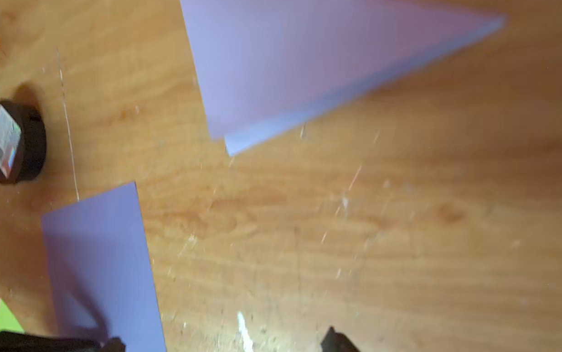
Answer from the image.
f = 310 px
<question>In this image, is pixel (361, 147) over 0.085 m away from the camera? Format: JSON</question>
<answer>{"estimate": true}</answer>
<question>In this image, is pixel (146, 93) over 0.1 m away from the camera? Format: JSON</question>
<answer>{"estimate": true}</answer>
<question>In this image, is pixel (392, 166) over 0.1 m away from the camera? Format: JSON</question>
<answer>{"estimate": true}</answer>
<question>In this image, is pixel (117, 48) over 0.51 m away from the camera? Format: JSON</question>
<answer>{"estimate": false}</answer>
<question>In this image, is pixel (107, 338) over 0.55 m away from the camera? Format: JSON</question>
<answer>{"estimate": false}</answer>
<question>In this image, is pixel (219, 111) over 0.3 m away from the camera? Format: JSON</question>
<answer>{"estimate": false}</answer>
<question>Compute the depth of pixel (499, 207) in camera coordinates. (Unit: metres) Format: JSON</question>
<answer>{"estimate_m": 0.156}</answer>
